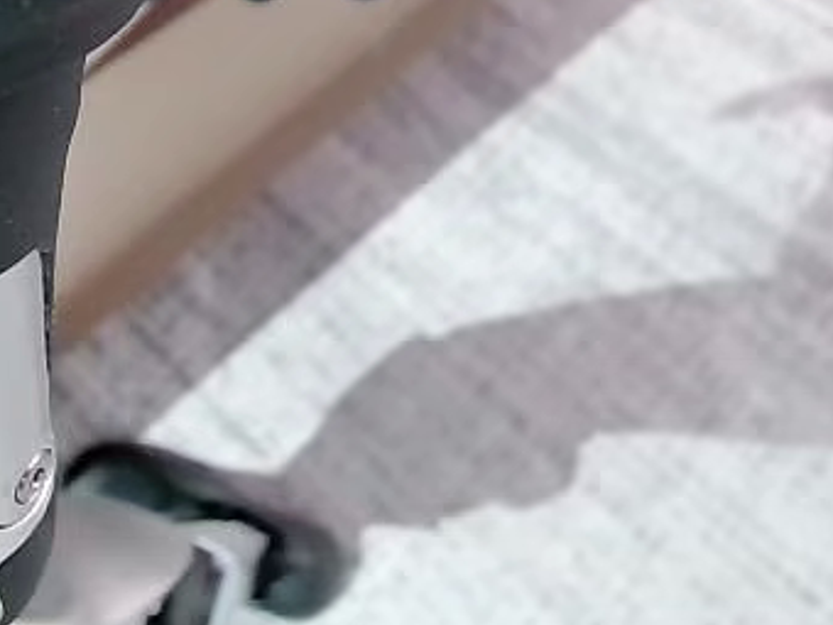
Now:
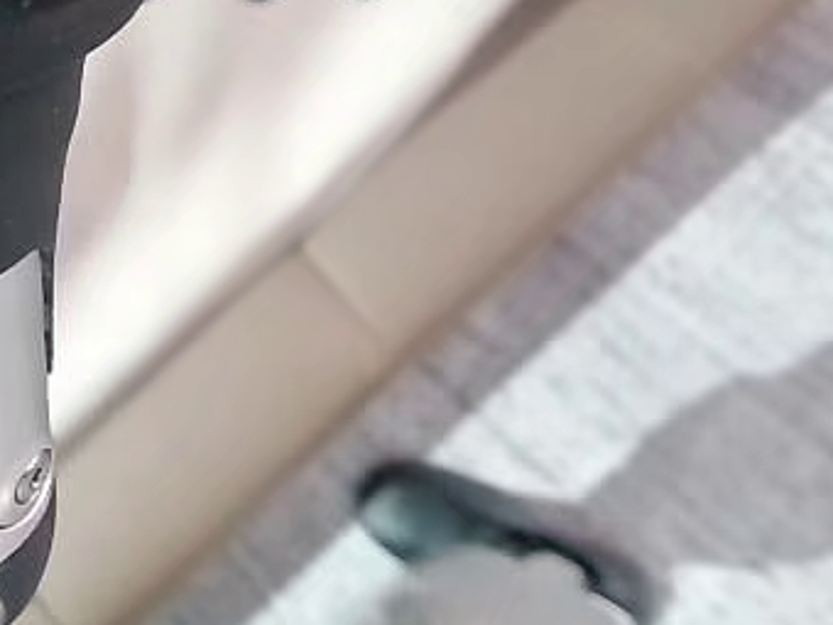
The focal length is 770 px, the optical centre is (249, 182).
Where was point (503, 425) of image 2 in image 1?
[220, 401]
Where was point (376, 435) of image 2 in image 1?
[92, 413]
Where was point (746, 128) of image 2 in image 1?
[465, 121]
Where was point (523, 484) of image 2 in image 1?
[232, 459]
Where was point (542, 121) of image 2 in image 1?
[224, 74]
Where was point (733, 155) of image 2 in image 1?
[452, 144]
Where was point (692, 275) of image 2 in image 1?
[406, 255]
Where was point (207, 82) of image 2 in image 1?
out of view
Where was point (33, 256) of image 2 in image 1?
on the gripper
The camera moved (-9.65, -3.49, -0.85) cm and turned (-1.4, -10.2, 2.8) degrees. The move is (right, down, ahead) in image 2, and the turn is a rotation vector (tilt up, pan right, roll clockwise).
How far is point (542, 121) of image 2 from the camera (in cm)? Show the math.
In image 1: (224, 74)
Lens distortion: small
Without the rotation = (224, 74) rotated by (1.4, 10.2, -2.8) degrees = (356, 52)
Shift in x = 356 - 542 = -186 px
Pixels from centre = 356 - 249 = 107 px
Depth = (focal length * move right - pixels from centre * move ahead) / shift = (770 * (-9.65) - 107 * (-0.85)) / (-186) = (-7430.5 - (-90.95)) / (-186) = -7339.55 / (-186) = 39.5 cm
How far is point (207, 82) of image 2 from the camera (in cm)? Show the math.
In image 1: out of view, so can't triangulate
Depth: about 32.8 cm
